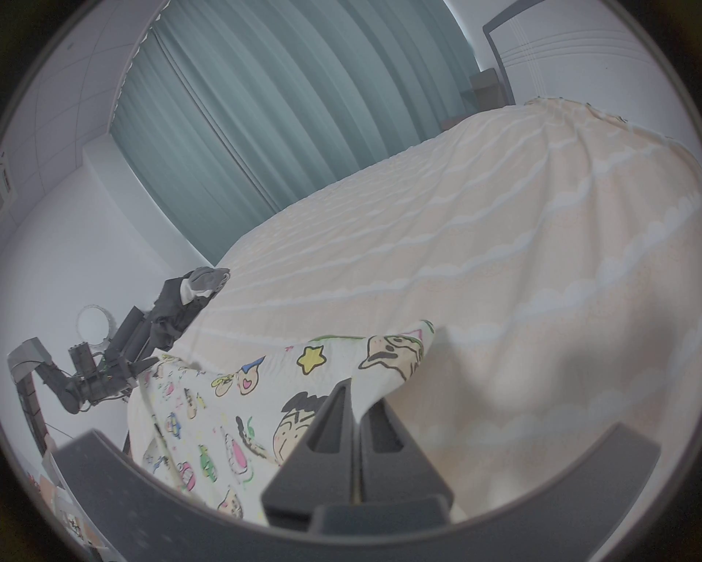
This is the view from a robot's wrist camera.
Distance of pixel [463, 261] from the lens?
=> 0.179 meters from the camera.
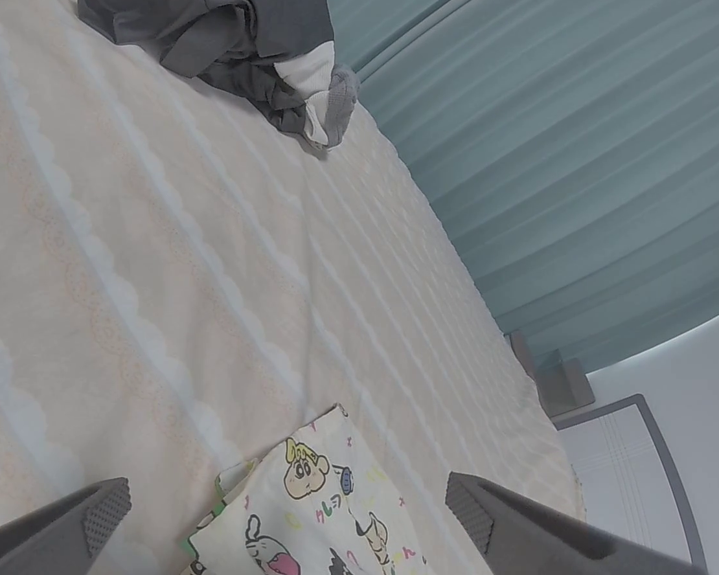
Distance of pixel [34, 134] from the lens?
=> 0.140 meters from the camera.
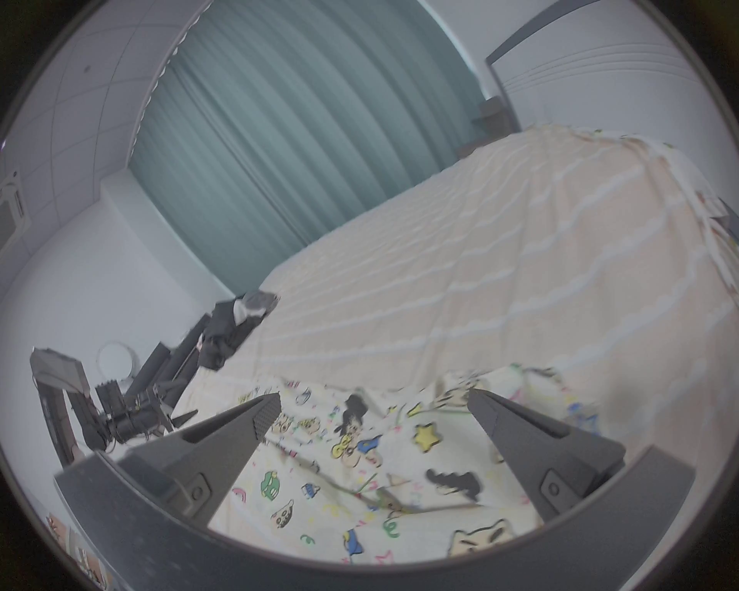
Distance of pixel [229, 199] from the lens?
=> 1.504 meters from the camera.
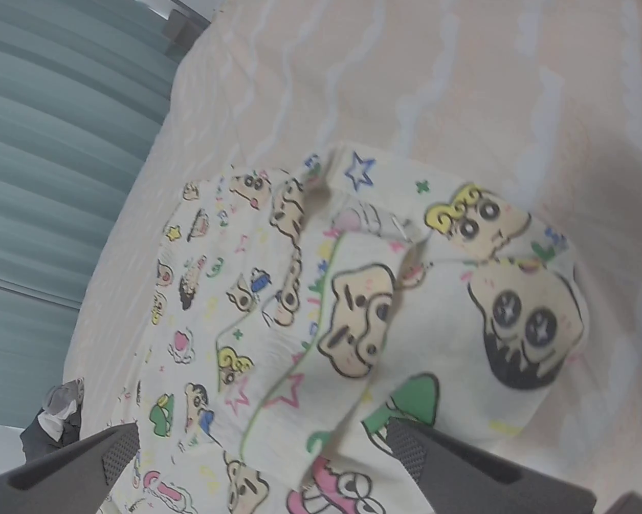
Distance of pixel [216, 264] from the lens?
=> 0.241 meters from the camera.
